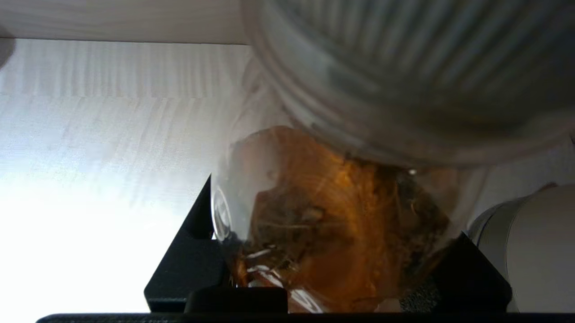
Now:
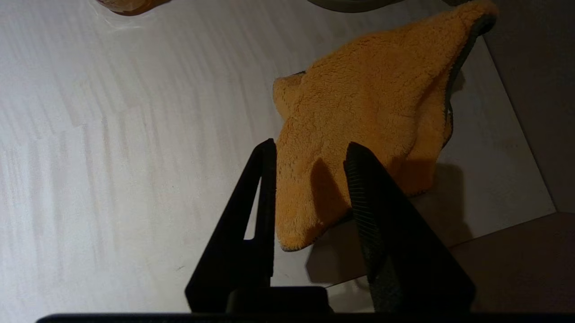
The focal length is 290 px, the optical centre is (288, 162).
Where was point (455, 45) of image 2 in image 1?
out of view
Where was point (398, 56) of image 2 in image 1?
out of view
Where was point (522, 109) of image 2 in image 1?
out of view
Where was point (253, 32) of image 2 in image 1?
out of view
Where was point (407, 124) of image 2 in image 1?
out of view
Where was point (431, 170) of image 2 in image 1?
out of view
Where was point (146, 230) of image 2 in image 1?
out of view
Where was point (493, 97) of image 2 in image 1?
out of view
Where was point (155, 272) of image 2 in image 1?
out of view
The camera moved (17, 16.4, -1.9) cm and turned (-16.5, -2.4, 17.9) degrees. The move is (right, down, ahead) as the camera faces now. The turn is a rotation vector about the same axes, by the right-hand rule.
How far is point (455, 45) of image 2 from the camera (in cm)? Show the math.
In image 1: out of view, so can't triangulate
Estimated depth: about 15.1 cm
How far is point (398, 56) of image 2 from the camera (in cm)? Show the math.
In image 1: out of view, so can't triangulate
Estimated depth: about 17.6 cm
